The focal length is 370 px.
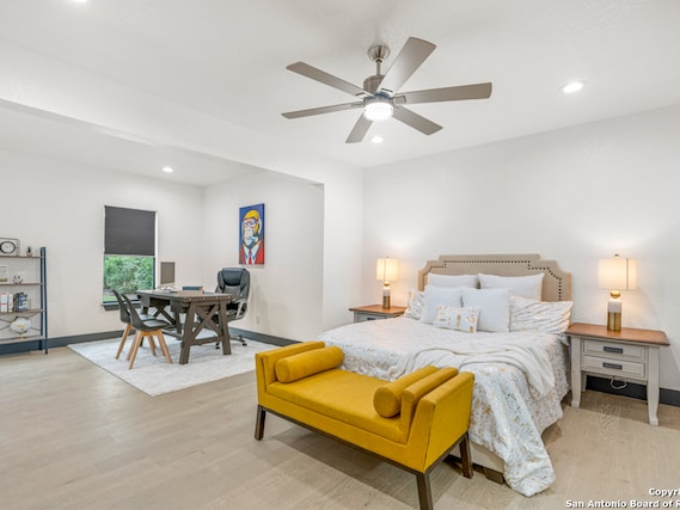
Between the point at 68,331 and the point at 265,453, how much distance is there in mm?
4648

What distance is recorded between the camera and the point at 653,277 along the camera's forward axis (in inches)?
130

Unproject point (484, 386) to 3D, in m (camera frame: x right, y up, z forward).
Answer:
(0.83, -0.76, 2.12)

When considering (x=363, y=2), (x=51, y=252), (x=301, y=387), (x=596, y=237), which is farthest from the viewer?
(x=51, y=252)

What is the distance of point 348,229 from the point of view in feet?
17.2

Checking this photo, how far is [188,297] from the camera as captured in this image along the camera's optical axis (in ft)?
14.5

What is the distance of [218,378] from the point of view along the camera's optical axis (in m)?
3.99

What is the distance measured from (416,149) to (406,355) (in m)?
2.86

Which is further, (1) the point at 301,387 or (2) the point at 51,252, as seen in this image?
(2) the point at 51,252

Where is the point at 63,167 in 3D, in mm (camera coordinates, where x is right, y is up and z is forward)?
(-4043, 1277, 5475)

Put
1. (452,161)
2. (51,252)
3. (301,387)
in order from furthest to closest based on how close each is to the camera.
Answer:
1. (51,252)
2. (452,161)
3. (301,387)

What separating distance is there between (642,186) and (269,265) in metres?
4.67

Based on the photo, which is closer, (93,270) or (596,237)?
(596,237)

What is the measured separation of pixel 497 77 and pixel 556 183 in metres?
1.60

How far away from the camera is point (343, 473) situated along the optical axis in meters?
2.20

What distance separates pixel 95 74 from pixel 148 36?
2.63 feet

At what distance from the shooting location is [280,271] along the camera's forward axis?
18.6 feet

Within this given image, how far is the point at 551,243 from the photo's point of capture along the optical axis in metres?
3.85

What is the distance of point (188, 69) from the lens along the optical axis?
278 centimetres

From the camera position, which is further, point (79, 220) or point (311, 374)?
point (79, 220)

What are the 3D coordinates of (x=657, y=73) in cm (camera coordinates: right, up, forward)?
(234, 133, 268)

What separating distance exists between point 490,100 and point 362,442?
2.88 meters

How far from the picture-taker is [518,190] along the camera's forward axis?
4.08 m
